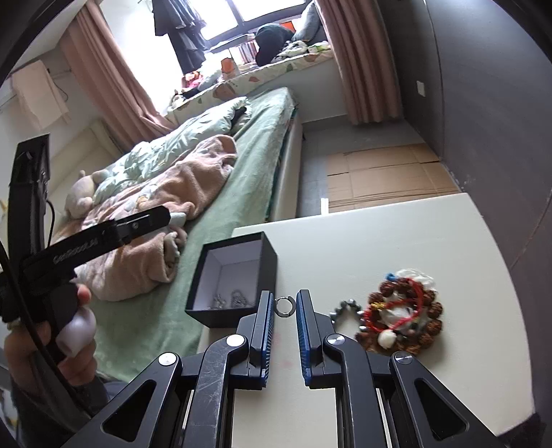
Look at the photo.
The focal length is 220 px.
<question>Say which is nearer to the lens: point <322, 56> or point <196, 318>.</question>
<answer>Point <196, 318>.</answer>
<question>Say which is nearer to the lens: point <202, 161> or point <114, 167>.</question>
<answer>Point <202, 161>.</answer>
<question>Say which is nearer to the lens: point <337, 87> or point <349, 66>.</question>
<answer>Point <349, 66>.</answer>
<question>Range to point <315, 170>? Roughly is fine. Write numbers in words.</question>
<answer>One hundred twenty-seven centimetres.</answer>
